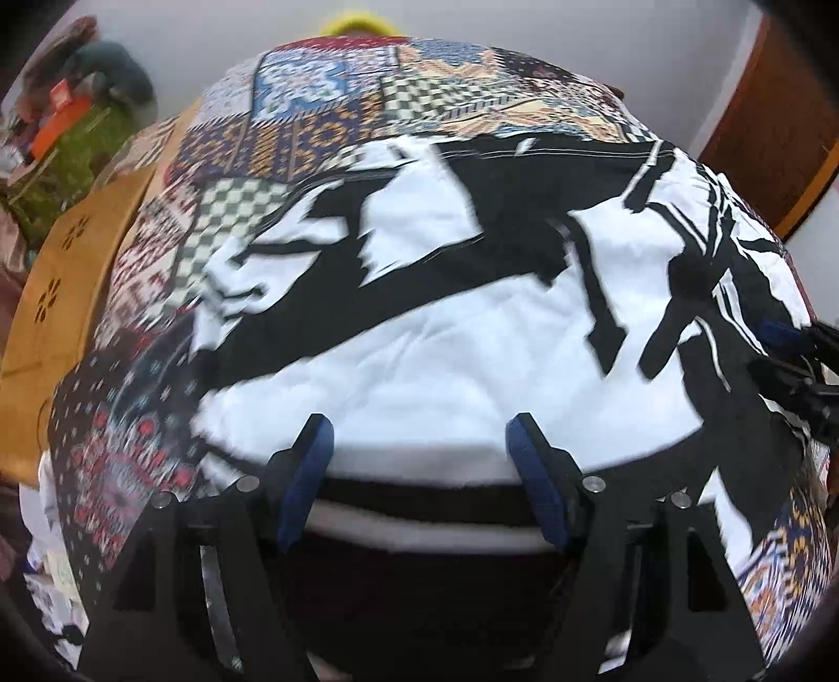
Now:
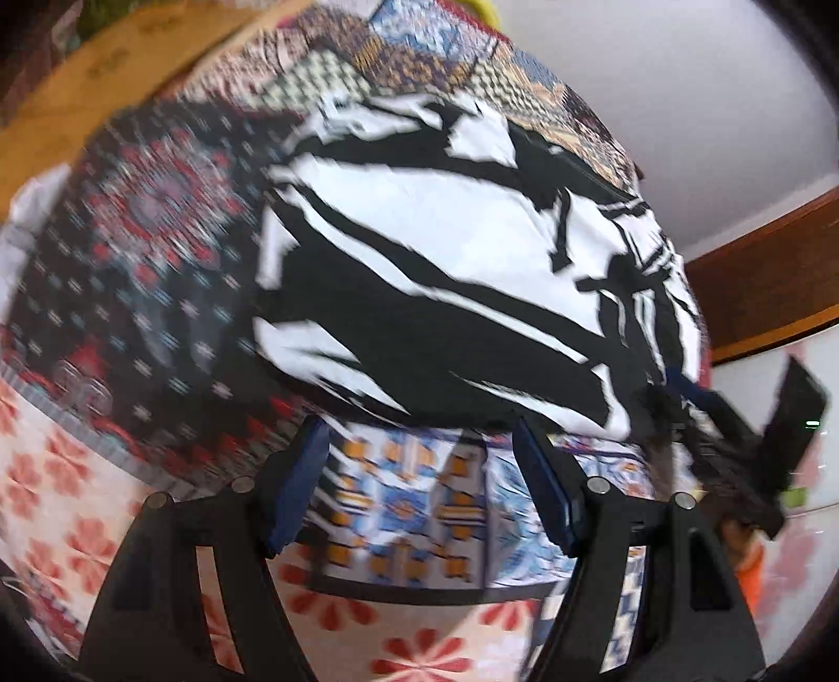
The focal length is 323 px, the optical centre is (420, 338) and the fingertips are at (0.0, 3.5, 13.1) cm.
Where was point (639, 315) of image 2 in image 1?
[726, 312]
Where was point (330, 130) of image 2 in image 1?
[227, 317]
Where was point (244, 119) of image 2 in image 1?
[146, 357]
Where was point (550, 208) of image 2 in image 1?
[563, 267]
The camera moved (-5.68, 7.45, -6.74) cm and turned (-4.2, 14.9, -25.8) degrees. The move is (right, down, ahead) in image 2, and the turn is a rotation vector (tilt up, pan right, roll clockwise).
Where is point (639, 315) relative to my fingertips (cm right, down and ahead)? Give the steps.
In image 1: (726, 312)
Lens distortion: too large to triangulate
Estimated depth ≈ 24.7 cm
Right of the camera ≈ 20.2 cm
Down from the camera ≈ -2.1 cm
From the fingertips = (right, down, depth) − fingertips = (20.2, -2.1, 24.7) − (0.0, 3.5, 13.1) = (20.2, -5.6, 11.6) cm
Between the fingers? no
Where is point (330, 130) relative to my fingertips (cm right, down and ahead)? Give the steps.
In image 1: (227, 317)
Lens distortion: significant, but it mostly cancels in the depth
With the camera's turn undone = (227, 317) rotated by (4.2, -14.9, 25.8) degrees = (130, 163)
Shift in x = 130 − 330 = -200 px
Pixels from centre = 130 − 420 = -290 px
Depth = (focal length × move right − pixels from centre × move ahead) / shift = (323 × (-5.68) − (-290) × (-6.74)) / (-200) = (-1834.64 − 1954.6) / (-200) = -3789.24 / (-200) = 18.9 cm
Right of the camera ≈ -6.5 cm
Down from the camera ≈ -14.8 cm
From the fingertips = (right, down, depth) − fingertips = (-6.5, -14.8, 18.9) − (0.0, 3.5, 13.1) = (-6.5, -18.3, 5.8) cm
Between the fingers? no
